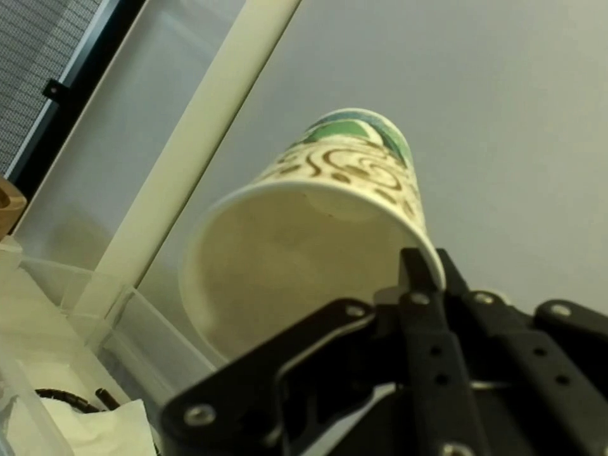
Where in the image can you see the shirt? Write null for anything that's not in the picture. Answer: null
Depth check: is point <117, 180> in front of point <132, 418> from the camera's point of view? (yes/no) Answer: No
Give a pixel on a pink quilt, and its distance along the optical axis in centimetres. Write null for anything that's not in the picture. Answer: null
